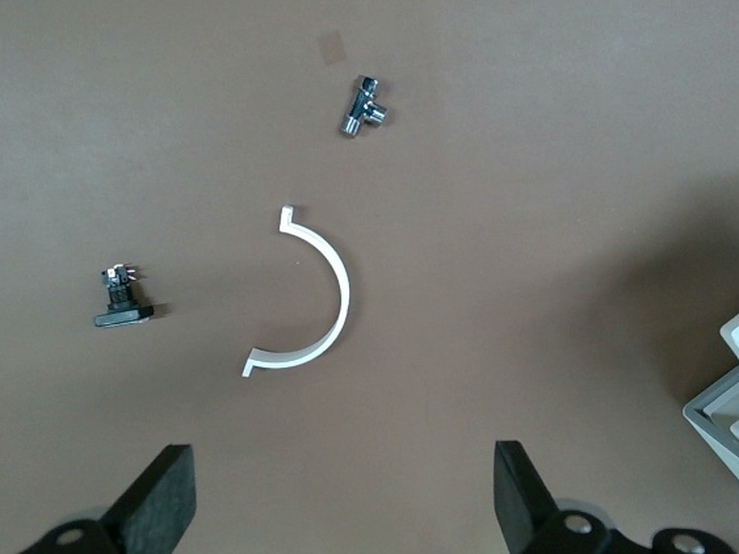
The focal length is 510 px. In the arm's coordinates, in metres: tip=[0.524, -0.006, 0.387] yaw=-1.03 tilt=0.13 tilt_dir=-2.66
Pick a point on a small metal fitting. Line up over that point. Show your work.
Small metal fitting: pixel (365, 110)
Going straight down, the gripper lands at: (372, 239)
Error right in the image ~ -0.004 m
Error up in the image ~ 0.134 m
Image right, in the arm's axes = (cos(yaw), sin(yaw)) = (cos(-1.03), sin(-1.03)) = (0.515, -0.857)
Image up, in the arm's axes = (-sin(yaw), cos(yaw)) = (0.857, 0.515)
Move = error right * image right + error up * image up = -0.004 * (0.515, -0.857) + 0.134 * (0.857, 0.515) = (0.113, 0.072) m
Target = tip + move = (0.524, -0.006) + (0.113, 0.072) = (0.637, 0.066) m
Distance to move = sqrt(0.113**2 + 0.072**2) = 0.134 m
Lined up to begin with (within 0.02 m)? 0.134 >= 0.02, so no
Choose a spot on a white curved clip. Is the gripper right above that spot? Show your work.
White curved clip: pixel (260, 357)
Going straight down, the gripper lands at: (372, 239)
Error right in the image ~ -0.126 m
Error up in the image ~ -0.127 m
Image right, in the arm's axes = (cos(yaw), sin(yaw)) = (cos(-1.03), sin(-1.03)) = (0.515, -0.857)
Image up, in the arm's axes = (-sin(yaw), cos(yaw)) = (0.857, 0.515)
Move = error right * image right + error up * image up = -0.126 * (0.515, -0.857) + (-0.127) * (0.857, 0.515) = (-0.174, 0.043) m
Target = tip + move = (0.524, -0.006) + (-0.174, 0.043) = (0.350, 0.037) m
Distance to move = sqrt((-0.174)**2 + 0.043**2) = 0.179 m
Lined up (within 0.02 m)? 0.179 >= 0.02, so no
